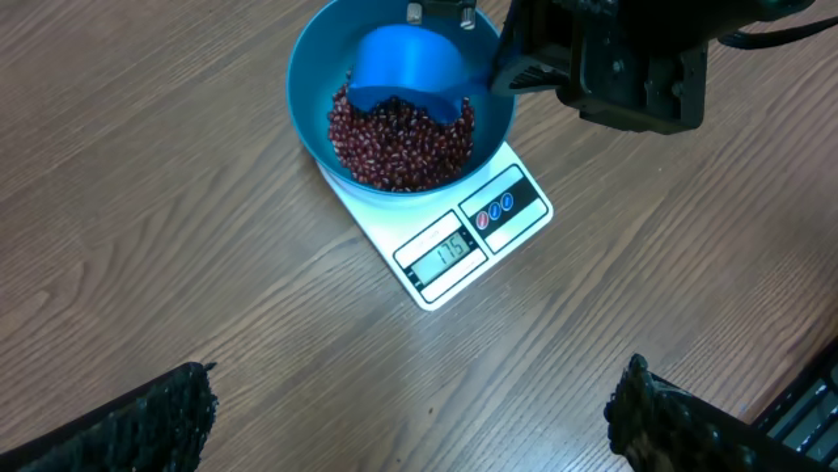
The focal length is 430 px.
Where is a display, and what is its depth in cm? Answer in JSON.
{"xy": [449, 251], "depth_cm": 37.4}
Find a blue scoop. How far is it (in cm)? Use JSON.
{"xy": [411, 66], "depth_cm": 28.0}
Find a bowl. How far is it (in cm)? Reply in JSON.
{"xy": [347, 19], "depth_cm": 32.9}
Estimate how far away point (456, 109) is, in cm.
30.6
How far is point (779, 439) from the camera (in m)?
0.378
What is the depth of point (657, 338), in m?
0.392
